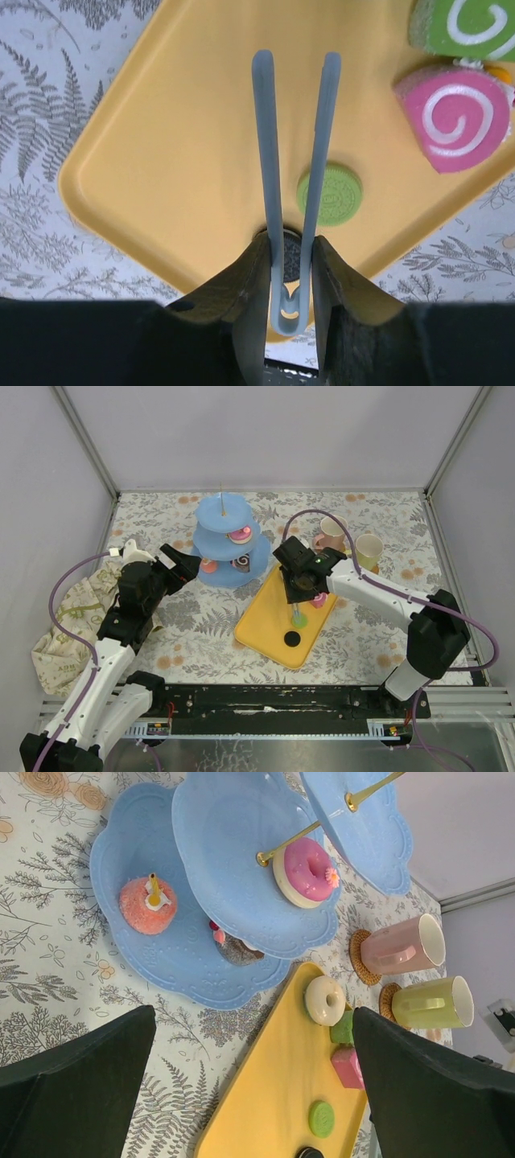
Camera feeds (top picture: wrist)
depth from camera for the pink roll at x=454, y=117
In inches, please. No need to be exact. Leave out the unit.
7
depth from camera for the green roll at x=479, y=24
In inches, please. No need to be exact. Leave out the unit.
6
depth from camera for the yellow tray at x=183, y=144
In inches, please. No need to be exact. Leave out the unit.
10
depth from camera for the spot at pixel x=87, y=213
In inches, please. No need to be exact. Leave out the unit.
11
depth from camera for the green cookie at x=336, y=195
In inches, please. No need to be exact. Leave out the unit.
9
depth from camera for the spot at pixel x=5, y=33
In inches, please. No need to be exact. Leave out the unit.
9
